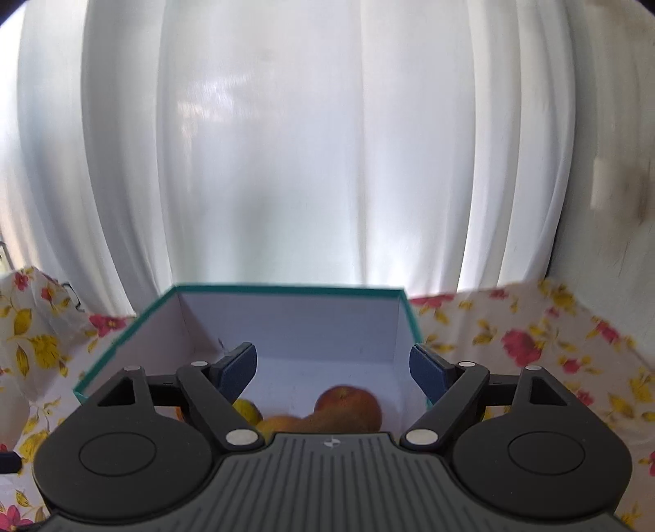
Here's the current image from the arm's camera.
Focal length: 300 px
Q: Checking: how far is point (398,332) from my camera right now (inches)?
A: The range from the camera to point (398,332) is 13.4 inches.
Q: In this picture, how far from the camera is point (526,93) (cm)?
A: Point (526,93) has a depth from the camera of 36.7 centimeters.
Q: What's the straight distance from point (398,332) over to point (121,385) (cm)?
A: Measured in 3D, the distance from point (398,332) to point (121,385) is 30.4 centimeters.
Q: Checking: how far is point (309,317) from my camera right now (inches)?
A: Point (309,317) is at a depth of 13.9 inches.
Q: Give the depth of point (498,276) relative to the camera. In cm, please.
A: The range from the camera to point (498,276) is 52.9 centimeters.
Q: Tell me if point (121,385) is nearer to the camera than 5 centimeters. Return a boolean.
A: False
